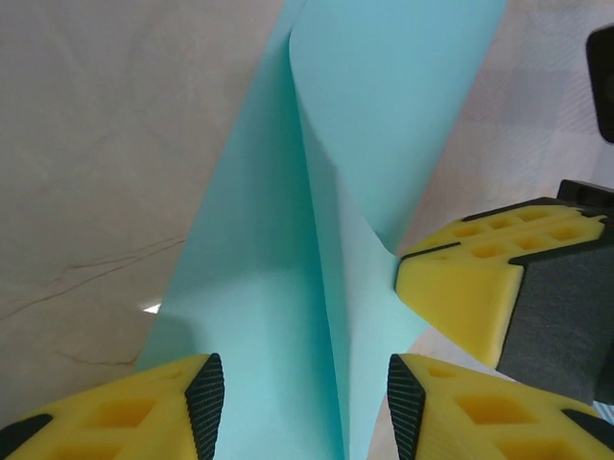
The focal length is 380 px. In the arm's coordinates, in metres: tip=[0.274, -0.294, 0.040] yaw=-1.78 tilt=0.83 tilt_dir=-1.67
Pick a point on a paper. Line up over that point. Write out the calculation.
Paper: pixel (280, 287)
Where the gripper would land: (246, 335)
Offset right in the image ≈ 0.014 m
Offset up in the image ≈ 0.010 m
Image right, in the arm's axes = (cos(yaw), sin(yaw)) = (cos(-1.78), sin(-1.78)) = (-0.208, -0.978)
Image up, in the arm's axes = (-sin(yaw), cos(yaw)) = (0.978, -0.208)
Move = offset right * image right + offset up * image up = 0.014 * (-0.208, -0.978) + 0.010 * (0.978, -0.208) = (0.007, -0.016) m
Target = tip + move = (0.274, -0.294) + (0.007, -0.016) = (0.281, -0.310) m
Distance to move = sqrt(0.007^2 + (-0.016)^2) = 0.017 m
Already lined up (within 0.02 m)? 0.017 < 0.02, so yes
